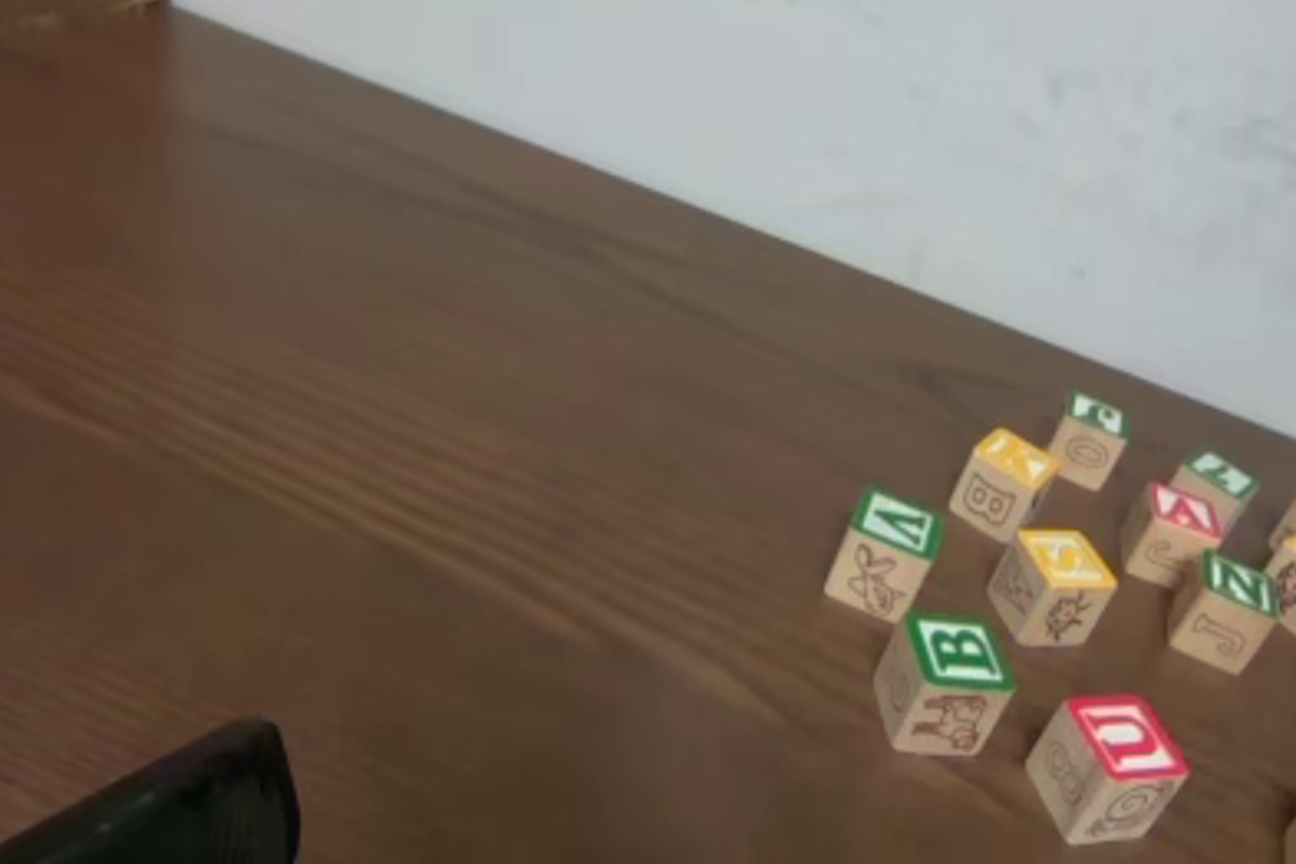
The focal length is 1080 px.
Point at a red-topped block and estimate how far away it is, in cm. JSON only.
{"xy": [1109, 766], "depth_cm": 30.3}
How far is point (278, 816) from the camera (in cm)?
9.3
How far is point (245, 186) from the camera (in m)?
0.50
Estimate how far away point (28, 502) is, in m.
0.31
